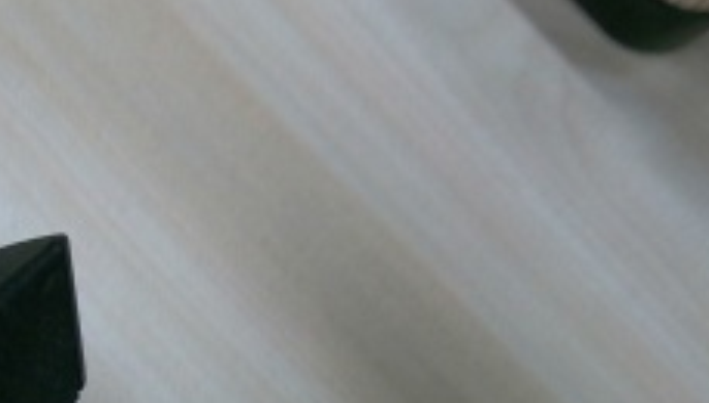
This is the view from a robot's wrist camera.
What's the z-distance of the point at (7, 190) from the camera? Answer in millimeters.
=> 185mm
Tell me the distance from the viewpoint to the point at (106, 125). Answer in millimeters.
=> 188mm
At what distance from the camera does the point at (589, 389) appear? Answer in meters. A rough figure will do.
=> 0.18m
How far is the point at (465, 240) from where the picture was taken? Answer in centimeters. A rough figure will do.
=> 18cm
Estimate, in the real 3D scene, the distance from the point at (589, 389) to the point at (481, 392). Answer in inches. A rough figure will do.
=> 1in
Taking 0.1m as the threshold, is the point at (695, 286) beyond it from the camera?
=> yes
